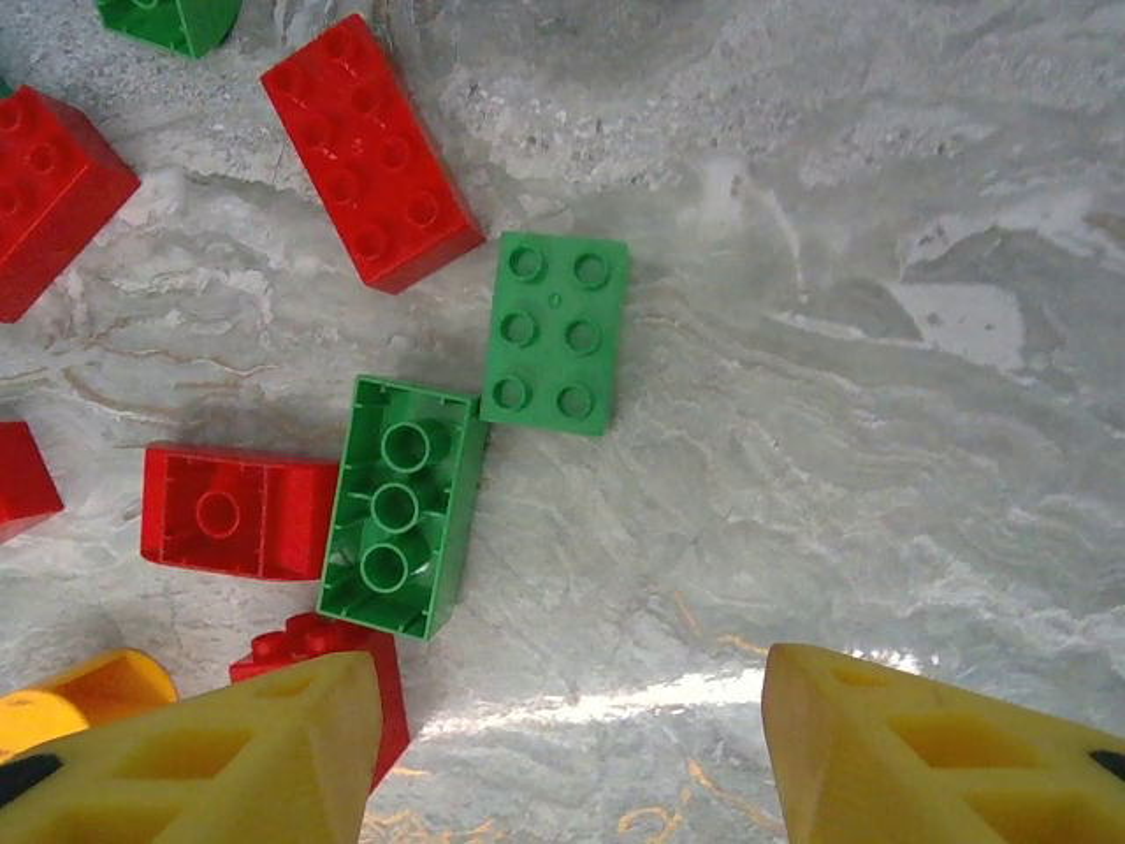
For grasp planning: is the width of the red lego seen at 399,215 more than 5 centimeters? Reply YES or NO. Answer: NO
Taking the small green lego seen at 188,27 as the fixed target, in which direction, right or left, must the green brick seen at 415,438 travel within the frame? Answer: left
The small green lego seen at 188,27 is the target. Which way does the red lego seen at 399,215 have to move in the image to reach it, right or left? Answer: left
